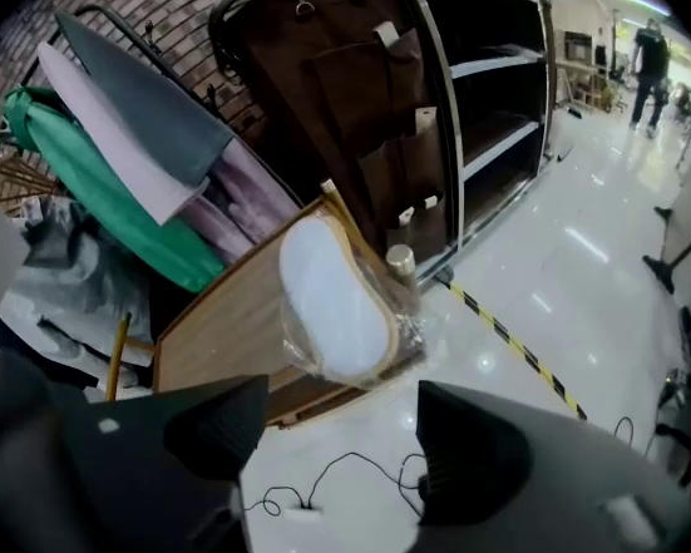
**how far between pixel (x=269, y=262) and pixel (x=233, y=317)
Measure in meters. Reply in plain English.**
Roughly 0.125 metres.

**Out of pixel (x=263, y=300) and pixel (x=284, y=233), which is closer in? Reply in plain English.**
The nearer one is pixel (x=263, y=300).

**the camera and pixel (x=269, y=262) more than 0.8 metres apart?**
no

**Along the viewing direction, how far away is pixel (x=440, y=151) in meters? Reply in plain English.**
Looks like 0.400 metres.

**Guess how far pixel (x=187, y=342) is from the lens. Measure in meters. Reply in plain English.**
Roughly 0.356 metres from the viewpoint.

**For this image, determine the depth of pixel (x=233, y=317). Measure in meters. Reply in plain English.**
Roughly 0.322 metres from the viewpoint.

